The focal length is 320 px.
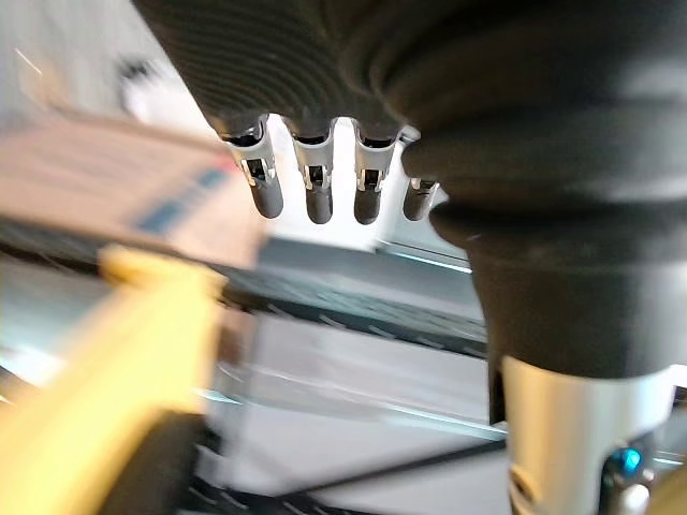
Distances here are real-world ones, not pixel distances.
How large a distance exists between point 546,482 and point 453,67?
7.5 cm

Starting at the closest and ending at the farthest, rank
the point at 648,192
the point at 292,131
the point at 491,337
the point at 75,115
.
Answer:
the point at 648,192, the point at 491,337, the point at 292,131, the point at 75,115

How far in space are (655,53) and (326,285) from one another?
1.196 ft

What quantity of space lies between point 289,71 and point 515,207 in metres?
0.06

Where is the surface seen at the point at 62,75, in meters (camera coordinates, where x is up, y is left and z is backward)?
(0.510, 0.750, -0.840)

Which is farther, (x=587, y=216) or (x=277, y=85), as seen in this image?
(x=277, y=85)

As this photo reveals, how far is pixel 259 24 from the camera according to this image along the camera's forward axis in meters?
0.06

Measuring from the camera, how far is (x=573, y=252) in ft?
0.16

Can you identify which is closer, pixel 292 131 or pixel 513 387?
pixel 513 387

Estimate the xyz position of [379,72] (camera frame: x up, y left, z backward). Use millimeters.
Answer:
(37, -6, -61)

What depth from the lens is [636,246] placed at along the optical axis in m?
0.04

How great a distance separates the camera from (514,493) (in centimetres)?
6.9

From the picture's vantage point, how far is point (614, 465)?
0.180ft

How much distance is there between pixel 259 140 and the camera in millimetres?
125

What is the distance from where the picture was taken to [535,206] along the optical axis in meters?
0.05

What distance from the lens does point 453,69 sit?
0.05 m

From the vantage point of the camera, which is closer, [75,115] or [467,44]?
[467,44]

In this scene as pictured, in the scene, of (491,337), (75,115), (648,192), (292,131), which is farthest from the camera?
(75,115)

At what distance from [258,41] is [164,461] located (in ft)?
0.81

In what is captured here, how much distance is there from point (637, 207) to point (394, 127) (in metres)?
0.08

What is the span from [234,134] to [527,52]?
0.10 meters

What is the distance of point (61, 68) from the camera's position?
0.83 metres

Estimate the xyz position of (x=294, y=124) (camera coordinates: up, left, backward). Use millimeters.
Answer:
(49, 19, -110)
